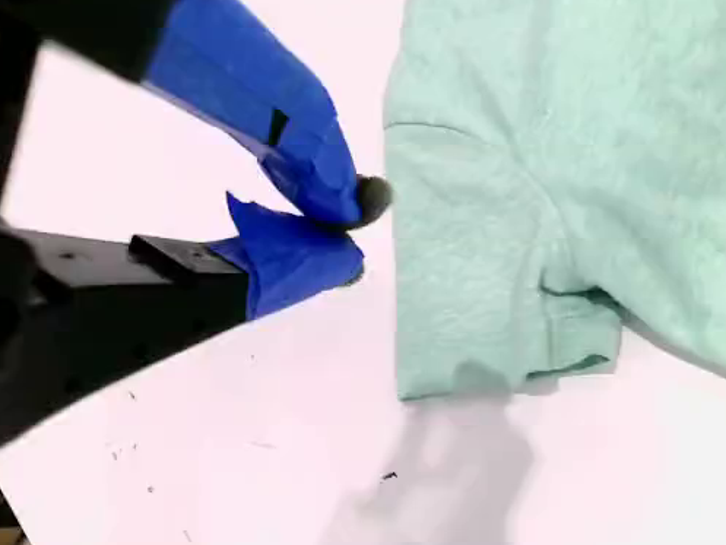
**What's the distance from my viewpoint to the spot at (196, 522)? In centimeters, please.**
23.3

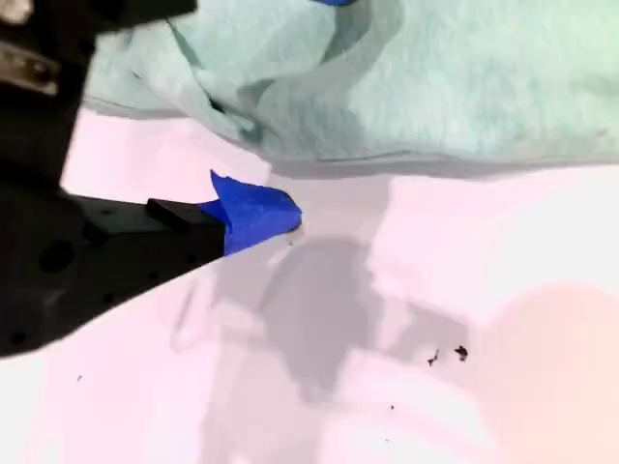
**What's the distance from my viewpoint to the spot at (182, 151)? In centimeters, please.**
18.2

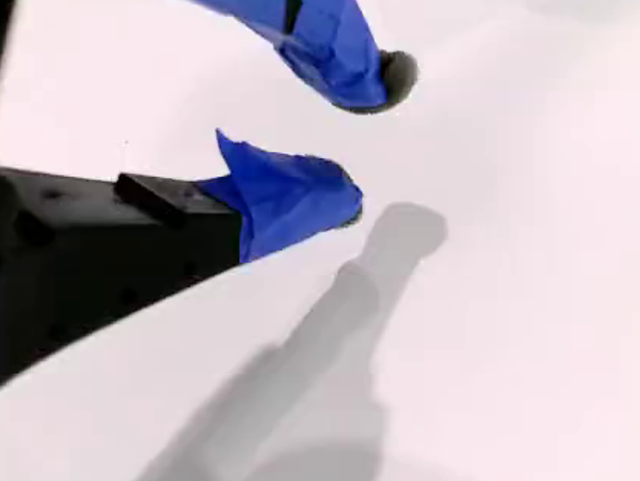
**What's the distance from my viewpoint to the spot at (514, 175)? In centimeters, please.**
17.0

